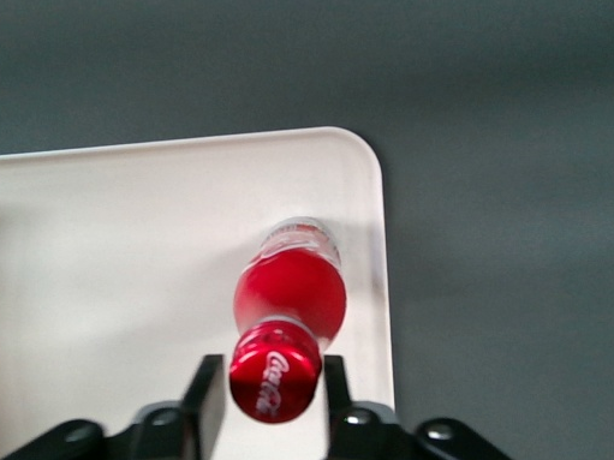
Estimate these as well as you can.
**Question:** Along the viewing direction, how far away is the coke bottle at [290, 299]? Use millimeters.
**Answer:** 187 millimeters

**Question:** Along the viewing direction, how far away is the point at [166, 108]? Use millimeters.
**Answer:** 303 millimeters

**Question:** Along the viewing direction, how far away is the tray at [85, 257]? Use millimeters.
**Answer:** 317 millimeters

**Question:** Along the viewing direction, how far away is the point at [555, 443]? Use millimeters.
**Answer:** 337 millimeters

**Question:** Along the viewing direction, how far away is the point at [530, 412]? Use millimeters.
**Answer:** 334 millimeters

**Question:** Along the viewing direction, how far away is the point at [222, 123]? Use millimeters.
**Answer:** 305 millimeters

